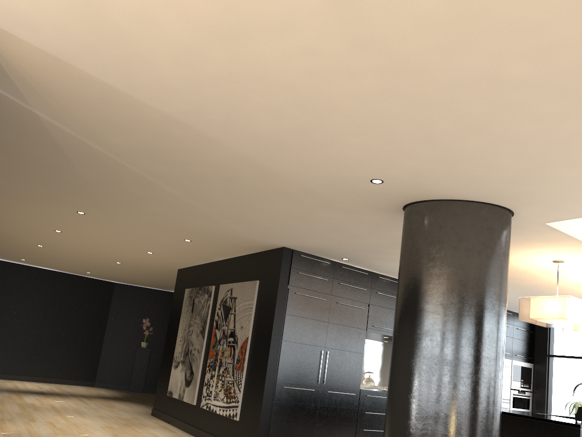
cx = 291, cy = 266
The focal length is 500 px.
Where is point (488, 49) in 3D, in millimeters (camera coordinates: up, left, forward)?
(967, -879, 2234)

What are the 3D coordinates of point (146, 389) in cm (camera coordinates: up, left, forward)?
(-323, 379, 1319)

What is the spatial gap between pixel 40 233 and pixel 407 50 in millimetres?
7253

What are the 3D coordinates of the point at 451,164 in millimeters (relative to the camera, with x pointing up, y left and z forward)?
(701, -1106, 3457)

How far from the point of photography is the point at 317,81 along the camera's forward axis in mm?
2669

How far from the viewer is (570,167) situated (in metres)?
3.25

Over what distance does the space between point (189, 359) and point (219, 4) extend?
22.1ft

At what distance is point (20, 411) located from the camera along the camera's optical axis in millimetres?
7629

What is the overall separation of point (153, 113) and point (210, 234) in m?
3.24

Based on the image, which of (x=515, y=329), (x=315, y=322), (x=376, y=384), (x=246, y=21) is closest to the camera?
(x=246, y=21)

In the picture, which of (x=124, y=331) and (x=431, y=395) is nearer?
(x=431, y=395)

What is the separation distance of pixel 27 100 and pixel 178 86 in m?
1.19

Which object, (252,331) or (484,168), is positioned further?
(252,331)

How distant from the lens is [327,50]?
240 cm

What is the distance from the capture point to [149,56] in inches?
104

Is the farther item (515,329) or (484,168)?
(515,329)

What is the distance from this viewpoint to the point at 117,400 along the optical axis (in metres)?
10.7

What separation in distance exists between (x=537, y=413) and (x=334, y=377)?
2.49 meters

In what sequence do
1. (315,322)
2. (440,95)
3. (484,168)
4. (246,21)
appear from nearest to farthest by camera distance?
(246,21), (440,95), (484,168), (315,322)

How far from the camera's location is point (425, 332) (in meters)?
3.96

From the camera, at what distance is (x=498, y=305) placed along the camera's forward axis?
13.1 ft

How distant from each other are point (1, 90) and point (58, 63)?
705 millimetres

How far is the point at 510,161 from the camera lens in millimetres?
3287
